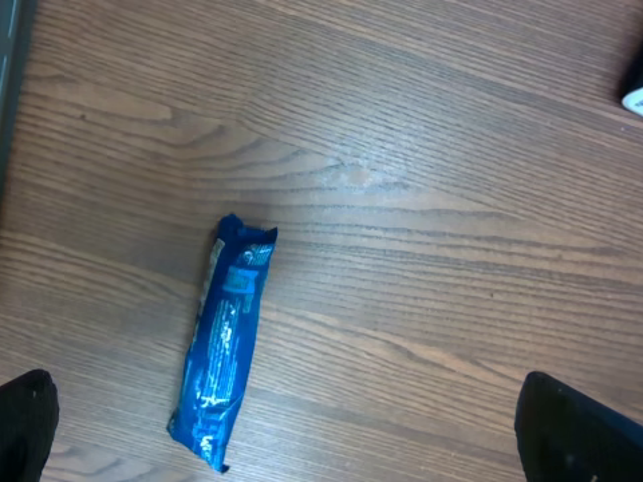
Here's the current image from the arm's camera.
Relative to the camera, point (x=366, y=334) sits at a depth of 35.7 cm.
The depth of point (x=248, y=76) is 31.6 cm.
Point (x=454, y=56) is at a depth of 33.5 cm.
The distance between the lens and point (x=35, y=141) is 30.0 cm.
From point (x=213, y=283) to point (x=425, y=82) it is 21.6 cm.
